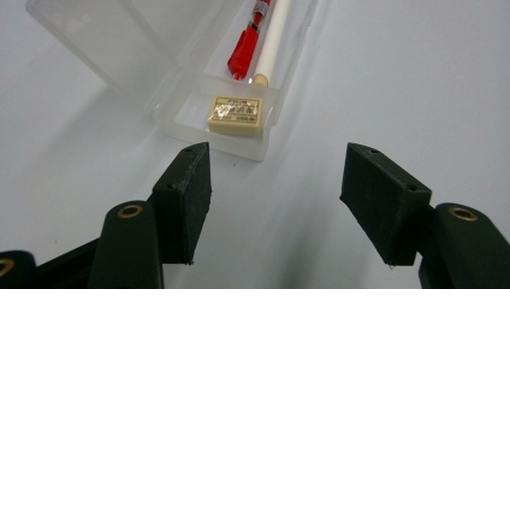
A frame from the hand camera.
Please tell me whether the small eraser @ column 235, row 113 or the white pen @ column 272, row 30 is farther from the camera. Between the white pen @ column 272, row 30 and the small eraser @ column 235, row 113, the one that lies farther from the camera is the white pen.
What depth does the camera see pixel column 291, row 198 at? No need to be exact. The camera sees pixel column 291, row 198 at a depth of 15 cm.
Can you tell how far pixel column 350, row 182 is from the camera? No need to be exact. In camera coordinates, pixel column 350, row 182 has a depth of 9 cm.
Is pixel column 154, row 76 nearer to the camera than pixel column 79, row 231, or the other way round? Between pixel column 79, row 231 and pixel column 154, row 76, the one more in the foreground is pixel column 79, row 231.
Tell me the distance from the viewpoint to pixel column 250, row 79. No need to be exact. The scene depth at pixel column 250, row 79 is 19 cm.
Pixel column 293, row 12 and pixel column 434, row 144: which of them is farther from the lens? As for pixel column 293, row 12 and pixel column 434, row 144, the farther away is pixel column 293, row 12.
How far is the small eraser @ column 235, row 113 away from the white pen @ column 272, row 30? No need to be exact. The distance from the small eraser @ column 235, row 113 to the white pen @ column 272, row 30 is 9 cm.
